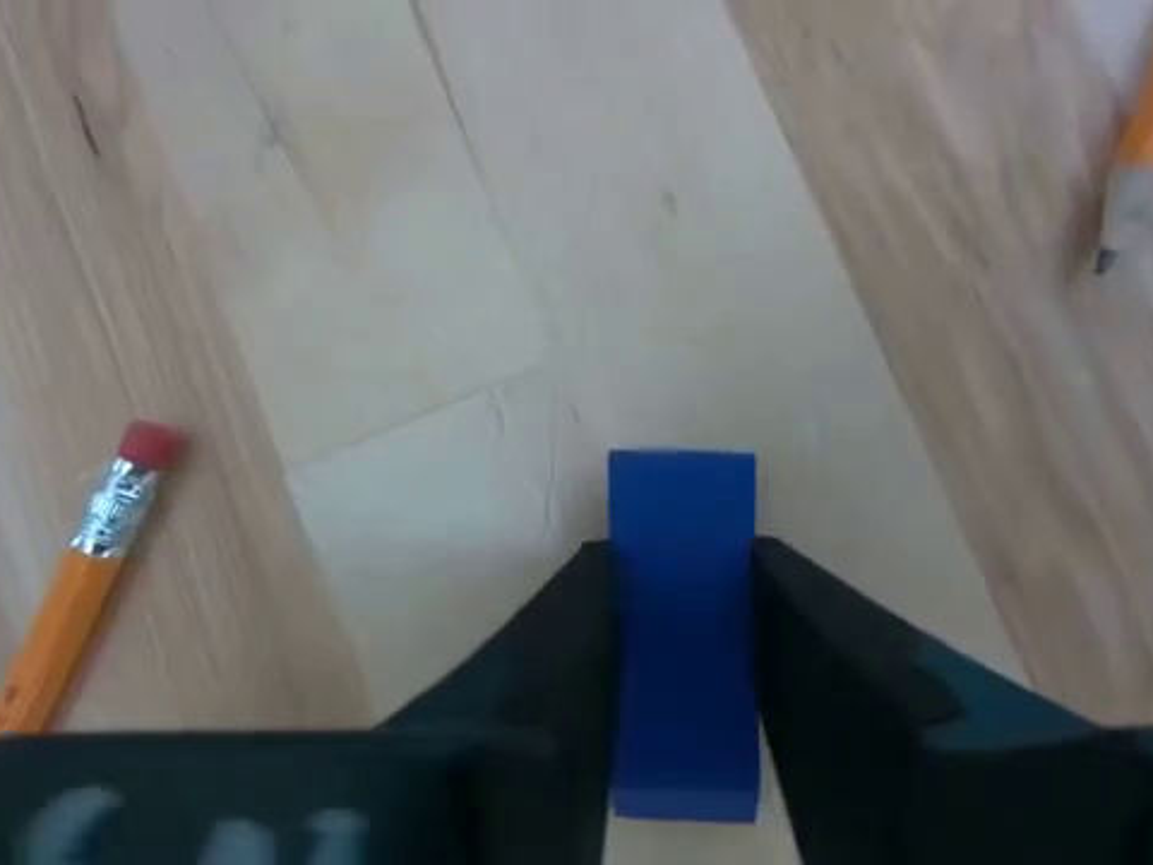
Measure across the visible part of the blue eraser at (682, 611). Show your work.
Actual size ≈ 4.1 cm
Opposite edges: (681, 452), (685, 817)
Size in the image = √((685 − 681)² + (817 − 452)²) = 365 px
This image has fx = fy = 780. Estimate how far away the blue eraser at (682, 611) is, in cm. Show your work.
Depth = focal length × actual size ÷ size in the image = 780 × 4.1 ÷ 365 = 8.8 cm
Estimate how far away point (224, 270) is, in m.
0.091
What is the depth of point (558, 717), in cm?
6.1
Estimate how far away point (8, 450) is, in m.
0.092
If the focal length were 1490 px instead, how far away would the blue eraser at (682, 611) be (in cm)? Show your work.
Depth = focal length × actual size ÷ size in the image = 1490 × 4.1 ÷ 365 = 16.7 cm
